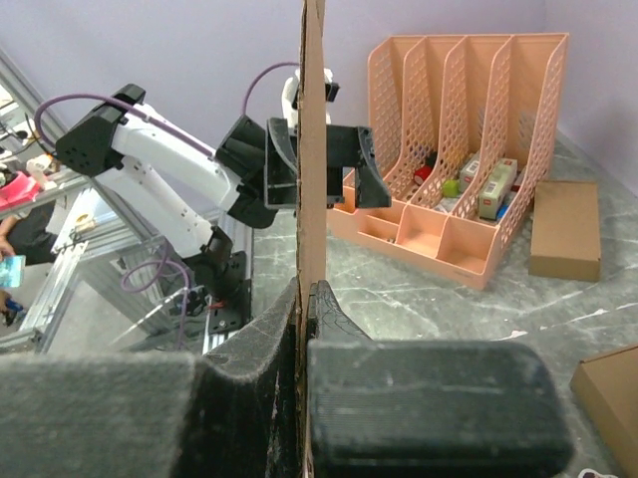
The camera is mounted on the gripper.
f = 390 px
Hey, which is nearer the camera, point (581,256) or point (469,119)? point (581,256)
I'd like the distance from the camera to point (496,110). Report lengths in centimetres. Roughly is fine. 68 centimeters
Which is nearer in depth, point (219,116) or point (29,192)? point (219,116)
Verify: point (92,113) has smaller depth from the camera than point (615,76). yes
So how far is point (615,76) from point (29,192)? Report lengths in centimetres. Roughly is fine. 166 centimeters
How far is it from point (469,119) over to point (219,116)? Report lengths in centimetres. Roughly is fine. 53 centimeters
